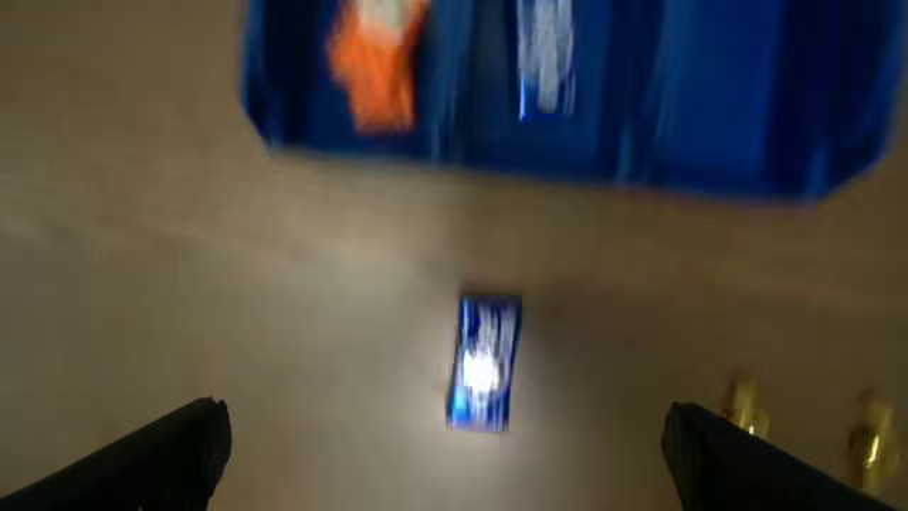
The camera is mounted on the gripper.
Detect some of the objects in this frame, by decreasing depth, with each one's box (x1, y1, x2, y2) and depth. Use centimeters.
blue snack packet: [447, 295, 522, 432], 27.2 cm
blue plastic tray: [243, 0, 905, 199], 26.5 cm
blue snack packet: [514, 0, 576, 121], 25.8 cm
orange snack packet: [328, 0, 428, 133], 24.1 cm

